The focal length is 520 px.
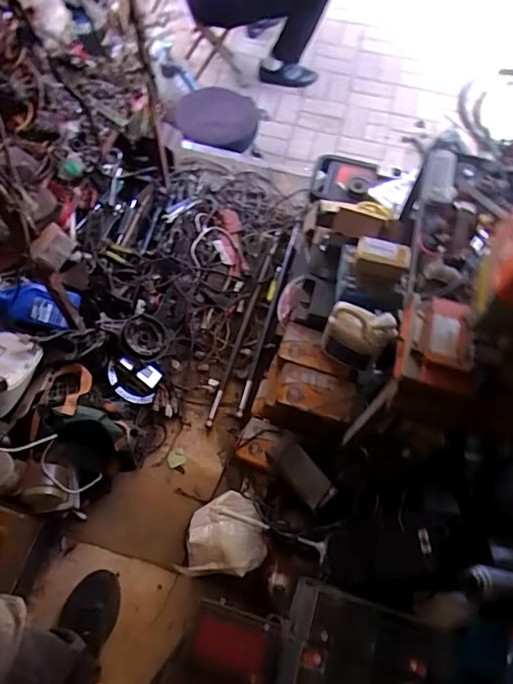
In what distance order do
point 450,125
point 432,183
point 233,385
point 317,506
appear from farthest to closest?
point 450,125 > point 233,385 > point 317,506 > point 432,183

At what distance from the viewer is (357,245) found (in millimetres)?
1128

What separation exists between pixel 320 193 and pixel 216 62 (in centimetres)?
88.5

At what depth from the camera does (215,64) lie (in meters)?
1.889

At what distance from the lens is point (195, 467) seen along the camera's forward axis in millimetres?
1258

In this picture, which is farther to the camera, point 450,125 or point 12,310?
point 450,125

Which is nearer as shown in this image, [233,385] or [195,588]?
[195,588]

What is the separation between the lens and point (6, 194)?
81.4 centimetres

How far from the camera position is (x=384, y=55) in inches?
70.91

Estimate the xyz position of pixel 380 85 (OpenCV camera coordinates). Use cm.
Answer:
(45.9, -94.5, 190.4)

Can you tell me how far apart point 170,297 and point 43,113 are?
522 millimetres

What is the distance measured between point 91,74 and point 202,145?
510 millimetres

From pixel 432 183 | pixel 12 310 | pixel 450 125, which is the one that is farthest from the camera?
pixel 450 125

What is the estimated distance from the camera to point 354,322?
1051 millimetres

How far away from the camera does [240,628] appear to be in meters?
0.889

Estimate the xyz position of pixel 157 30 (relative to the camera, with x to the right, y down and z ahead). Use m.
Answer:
(-0.391, -1.237, 2.047)

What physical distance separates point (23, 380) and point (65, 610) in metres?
0.492

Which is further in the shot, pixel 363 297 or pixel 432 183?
pixel 363 297

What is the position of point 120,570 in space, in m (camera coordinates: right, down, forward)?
(-0.307, 0.515, 1.166)

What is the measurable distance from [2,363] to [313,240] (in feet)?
2.509

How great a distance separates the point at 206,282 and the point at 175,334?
17.0 cm

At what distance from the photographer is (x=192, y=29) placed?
1.845 m

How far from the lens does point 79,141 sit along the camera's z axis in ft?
3.513
